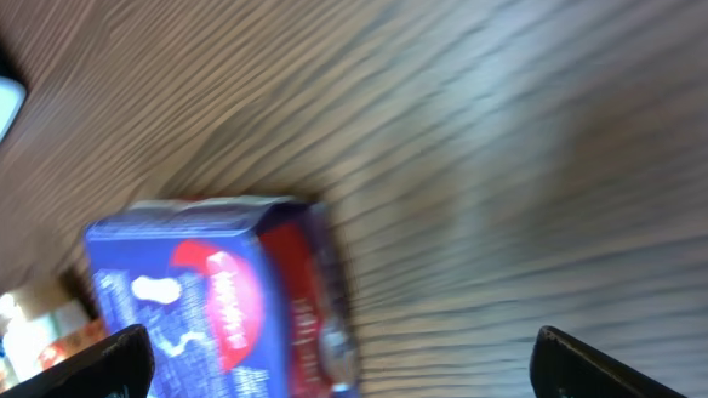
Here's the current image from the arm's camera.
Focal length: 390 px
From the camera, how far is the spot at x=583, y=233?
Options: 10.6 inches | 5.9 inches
5.9 inches
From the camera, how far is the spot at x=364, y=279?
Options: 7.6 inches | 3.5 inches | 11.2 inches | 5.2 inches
7.6 inches
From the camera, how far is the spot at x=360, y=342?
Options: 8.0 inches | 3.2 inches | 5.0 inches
8.0 inches
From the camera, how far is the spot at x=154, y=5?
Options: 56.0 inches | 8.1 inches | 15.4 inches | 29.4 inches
8.1 inches
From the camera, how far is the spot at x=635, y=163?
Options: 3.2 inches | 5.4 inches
5.4 inches
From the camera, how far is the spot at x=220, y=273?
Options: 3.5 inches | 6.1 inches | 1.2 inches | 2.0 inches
6.1 inches
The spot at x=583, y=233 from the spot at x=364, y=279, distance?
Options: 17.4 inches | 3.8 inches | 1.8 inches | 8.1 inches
3.8 inches
